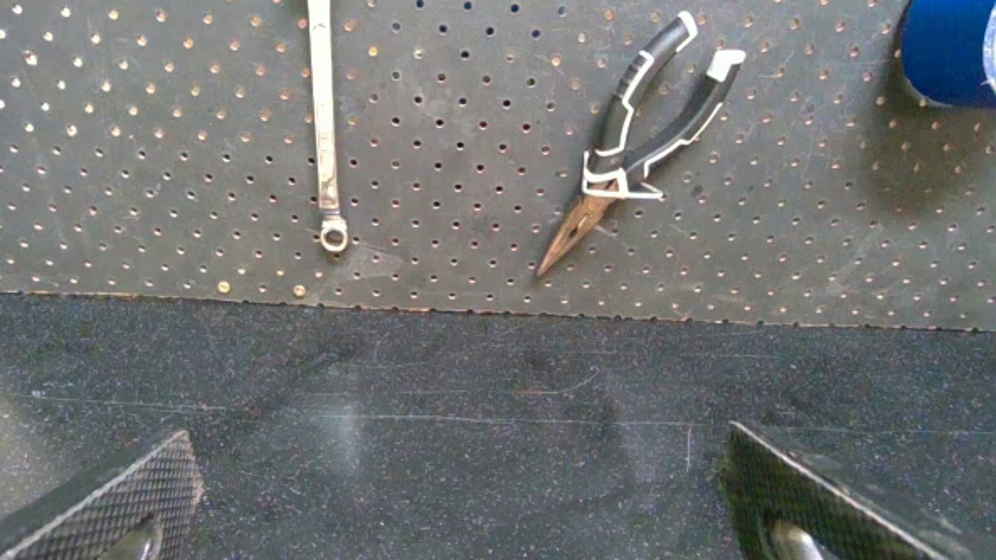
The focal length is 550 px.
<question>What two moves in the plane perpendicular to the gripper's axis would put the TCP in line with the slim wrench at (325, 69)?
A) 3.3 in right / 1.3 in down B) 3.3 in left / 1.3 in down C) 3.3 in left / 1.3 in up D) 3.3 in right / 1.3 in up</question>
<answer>C)</answer>
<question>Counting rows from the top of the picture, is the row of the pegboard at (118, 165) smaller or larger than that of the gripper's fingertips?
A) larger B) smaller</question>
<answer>B)</answer>
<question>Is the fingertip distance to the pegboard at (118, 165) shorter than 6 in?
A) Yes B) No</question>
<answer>B)</answer>
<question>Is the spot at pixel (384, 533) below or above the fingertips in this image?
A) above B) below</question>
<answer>B)</answer>
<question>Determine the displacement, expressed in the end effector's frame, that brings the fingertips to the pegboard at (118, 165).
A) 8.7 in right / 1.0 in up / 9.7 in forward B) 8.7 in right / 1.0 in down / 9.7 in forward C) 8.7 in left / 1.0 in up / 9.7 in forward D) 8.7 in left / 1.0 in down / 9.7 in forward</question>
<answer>D)</answer>
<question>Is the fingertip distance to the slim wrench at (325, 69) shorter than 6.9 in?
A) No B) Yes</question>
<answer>A)</answer>
